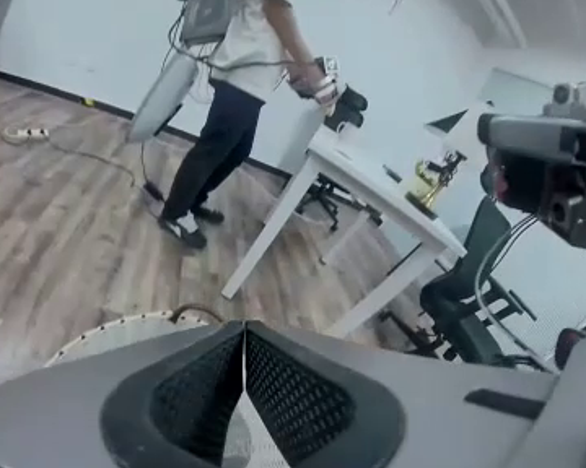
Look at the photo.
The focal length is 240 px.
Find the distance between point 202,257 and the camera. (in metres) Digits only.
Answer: 1.163
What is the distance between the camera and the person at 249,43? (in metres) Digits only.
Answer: 0.628
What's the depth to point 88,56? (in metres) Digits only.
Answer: 1.296
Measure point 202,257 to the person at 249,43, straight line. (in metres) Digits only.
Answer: 0.961
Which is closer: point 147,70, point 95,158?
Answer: point 95,158
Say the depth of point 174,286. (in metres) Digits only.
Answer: 0.950
